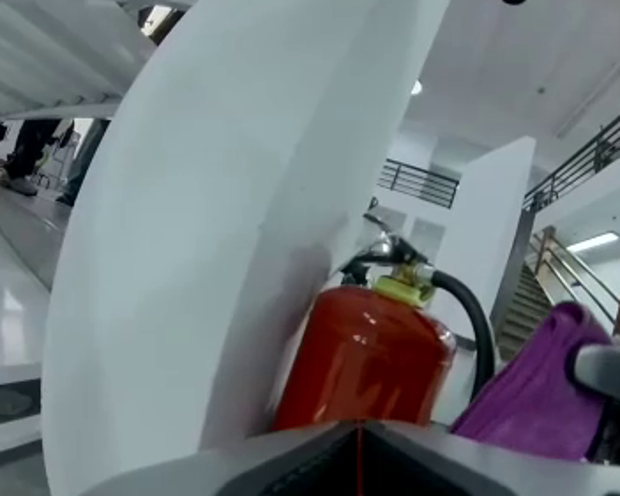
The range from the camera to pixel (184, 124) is one hundred seventy-two millimetres.
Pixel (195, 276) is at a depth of one hundred fifty-one millimetres.
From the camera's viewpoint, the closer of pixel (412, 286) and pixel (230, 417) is pixel (230, 417).
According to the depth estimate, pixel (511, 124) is four thousand four hundred twenty-three millimetres from the camera.
